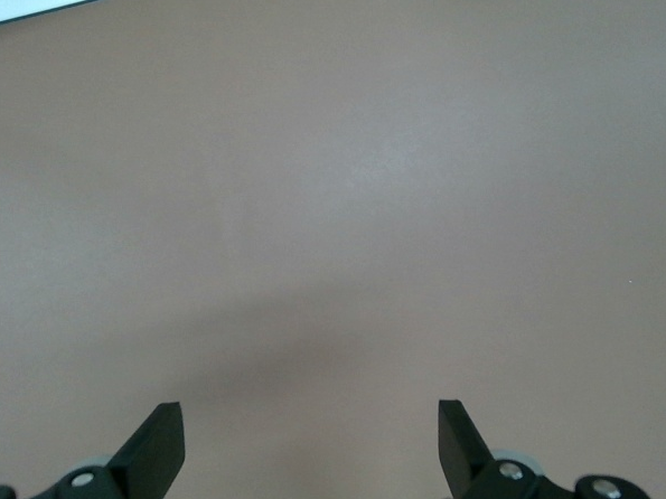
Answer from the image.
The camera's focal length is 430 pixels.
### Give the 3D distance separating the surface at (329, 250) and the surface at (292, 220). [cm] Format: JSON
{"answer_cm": 6.9}

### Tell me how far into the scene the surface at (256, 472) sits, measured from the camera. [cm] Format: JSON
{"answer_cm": 65.8}

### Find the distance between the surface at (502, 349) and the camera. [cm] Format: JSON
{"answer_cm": 64.3}

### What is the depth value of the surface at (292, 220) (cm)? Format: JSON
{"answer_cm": 64.0}

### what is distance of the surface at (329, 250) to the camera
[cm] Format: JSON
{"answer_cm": 64.0}

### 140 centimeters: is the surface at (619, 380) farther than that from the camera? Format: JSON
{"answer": false}

